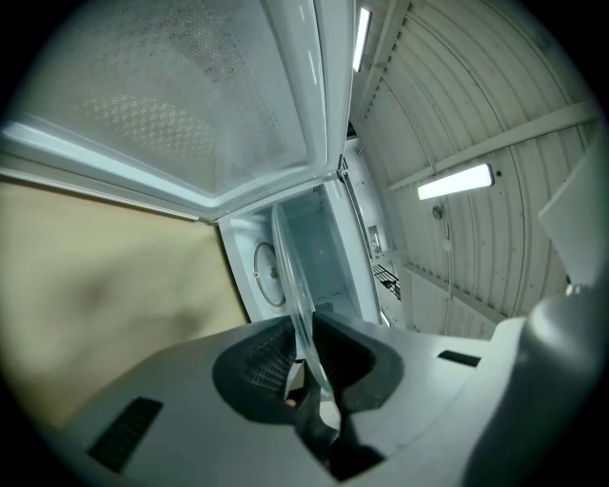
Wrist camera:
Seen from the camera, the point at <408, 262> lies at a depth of 311.0 cm.
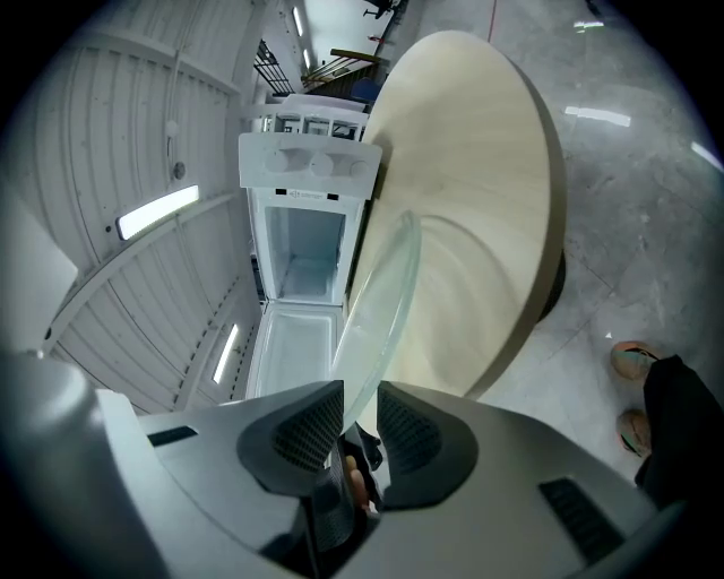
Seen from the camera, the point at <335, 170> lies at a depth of 24.8 cm.
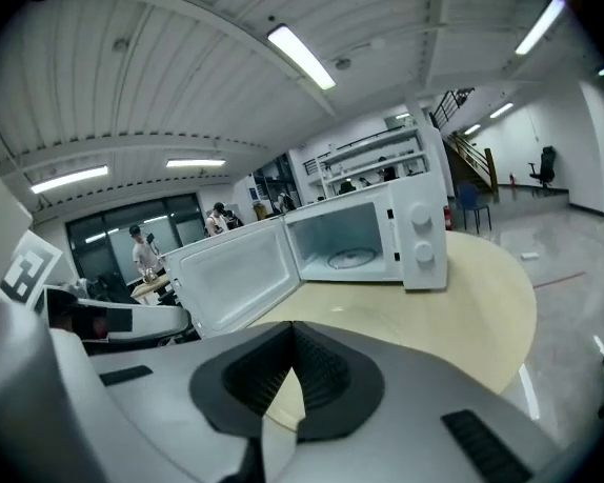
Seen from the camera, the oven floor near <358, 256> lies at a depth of 55.8 cm.
